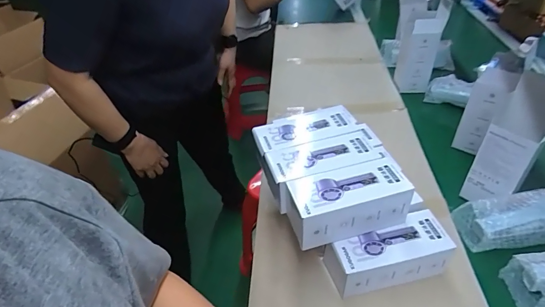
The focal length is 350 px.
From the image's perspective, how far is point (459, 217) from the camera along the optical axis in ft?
1.946

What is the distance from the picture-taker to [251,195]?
1.137 meters

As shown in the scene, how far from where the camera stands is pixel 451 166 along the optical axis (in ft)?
3.404

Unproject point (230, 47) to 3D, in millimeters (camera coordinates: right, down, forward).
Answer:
(-128, -328, 1080)

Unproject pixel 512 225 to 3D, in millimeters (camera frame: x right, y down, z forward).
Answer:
(384, 116, 559)

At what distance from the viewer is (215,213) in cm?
165.2

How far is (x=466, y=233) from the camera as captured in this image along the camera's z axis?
58.3cm

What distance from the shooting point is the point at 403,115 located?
865mm

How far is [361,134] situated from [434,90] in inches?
17.64

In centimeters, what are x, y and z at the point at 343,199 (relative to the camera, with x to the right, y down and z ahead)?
(9.5, 6.2, 46.8)

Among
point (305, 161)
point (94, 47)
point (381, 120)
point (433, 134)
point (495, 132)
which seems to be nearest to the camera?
point (305, 161)

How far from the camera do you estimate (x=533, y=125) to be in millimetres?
531

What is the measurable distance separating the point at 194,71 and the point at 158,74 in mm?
99

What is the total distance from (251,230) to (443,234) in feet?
2.301

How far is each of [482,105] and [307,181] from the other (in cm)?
43.2

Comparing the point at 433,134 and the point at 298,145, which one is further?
the point at 433,134

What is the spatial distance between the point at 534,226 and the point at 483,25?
1180mm

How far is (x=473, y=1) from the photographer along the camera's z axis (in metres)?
1.491

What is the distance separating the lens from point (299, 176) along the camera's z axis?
0.511 m

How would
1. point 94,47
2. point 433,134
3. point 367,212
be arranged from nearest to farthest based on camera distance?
point 367,212 < point 94,47 < point 433,134

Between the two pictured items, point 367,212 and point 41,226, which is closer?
point 41,226

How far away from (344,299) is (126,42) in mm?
616

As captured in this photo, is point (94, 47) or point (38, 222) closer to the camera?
point (38, 222)
